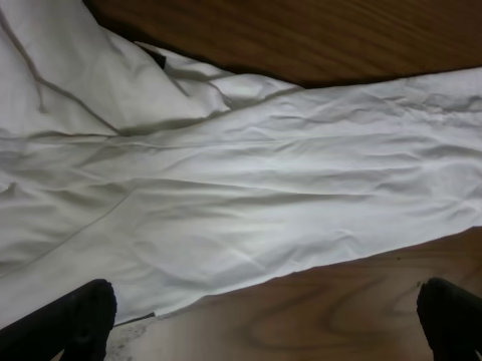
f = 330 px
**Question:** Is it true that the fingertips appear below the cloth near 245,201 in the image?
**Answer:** Yes

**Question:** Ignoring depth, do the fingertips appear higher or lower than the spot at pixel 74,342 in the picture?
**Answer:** Higher

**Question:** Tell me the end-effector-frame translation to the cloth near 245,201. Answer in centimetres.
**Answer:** 2 centimetres left, 6 centimetres down, 17 centimetres forward

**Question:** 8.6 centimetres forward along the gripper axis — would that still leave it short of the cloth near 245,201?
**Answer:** Yes

